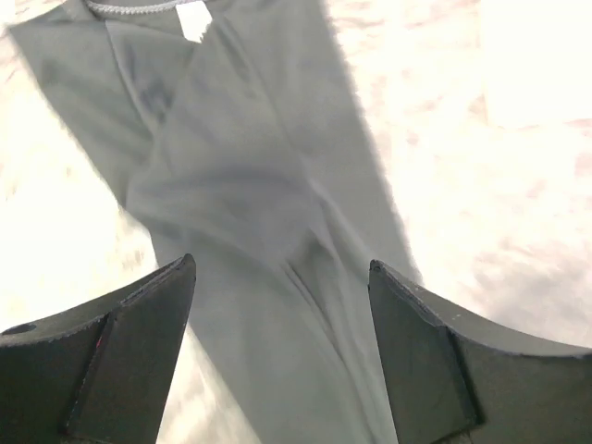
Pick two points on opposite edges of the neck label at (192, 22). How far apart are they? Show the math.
True size ≈ 2.4 cm
Edges: (182, 26), (211, 17)
Apparent size = sqrt((211 - 182)^2 + (26 - 17)^2) = 30 px
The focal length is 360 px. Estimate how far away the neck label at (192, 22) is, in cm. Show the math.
Distance = focal length * true size / apparent size = 360 * 2.4 / 30 = 28.8 cm
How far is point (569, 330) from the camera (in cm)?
47.1
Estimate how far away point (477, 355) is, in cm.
6.1
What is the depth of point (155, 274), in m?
0.122
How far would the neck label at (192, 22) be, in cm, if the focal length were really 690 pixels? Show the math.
Distance = focal length * true size / apparent size = 690 * 2.4 / 30 = 55.2 cm
